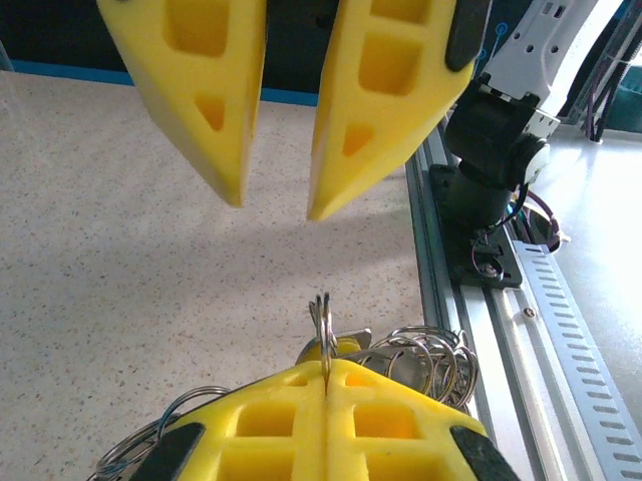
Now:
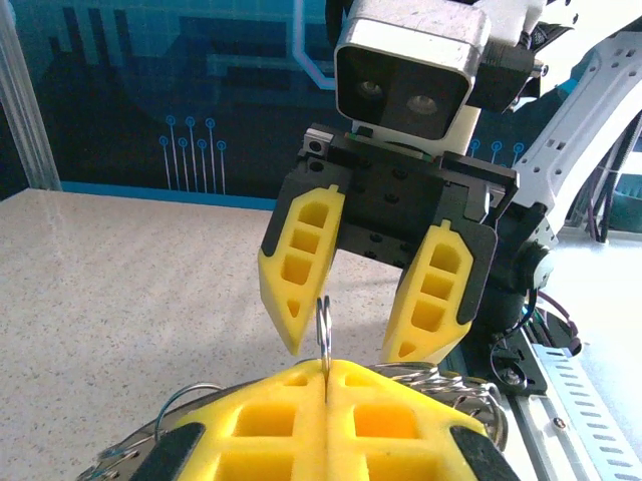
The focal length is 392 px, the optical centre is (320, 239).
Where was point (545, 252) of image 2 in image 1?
[541, 144]
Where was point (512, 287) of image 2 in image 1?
[501, 182]
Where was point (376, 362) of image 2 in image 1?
[357, 255]
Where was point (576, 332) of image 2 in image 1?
[557, 229]
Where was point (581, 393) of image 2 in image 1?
[553, 286]
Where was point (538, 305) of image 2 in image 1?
[524, 202]
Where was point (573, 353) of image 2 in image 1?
[551, 249]
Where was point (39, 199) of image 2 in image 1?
out of view
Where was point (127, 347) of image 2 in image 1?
[102, 239]
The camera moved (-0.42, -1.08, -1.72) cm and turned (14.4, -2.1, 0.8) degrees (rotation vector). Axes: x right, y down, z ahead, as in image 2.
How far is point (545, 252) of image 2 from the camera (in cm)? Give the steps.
In image 1: (541, 144)
Lens distortion: small
With the camera's turn undone = (541, 144) rotated by (-14.4, 2.1, -0.8) degrees = (553, 240)
Parallax in y = 240 − 252 = -12 px
Pixels from centre = 240 − 239 = 1 px
Depth = (focal length × move down − pixels from centre × move ahead) ÷ parallax = (392 × (-1.08) − 1 × (-1.72)) ÷ (-12) = (-423.36 − (-1.72)) ÷ (-12) = -421.64 ÷ (-12) = 35.1 cm
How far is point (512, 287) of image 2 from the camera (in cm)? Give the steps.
In image 1: (501, 182)
Lens distortion: small
With the camera's turn undone = (501, 182) rotated by (-14.4, 2.1, -0.8) degrees = (518, 278)
Parallax in y = 278 − 287 = -9 px, too small to triangulate
Depth ≈ 37.5 cm
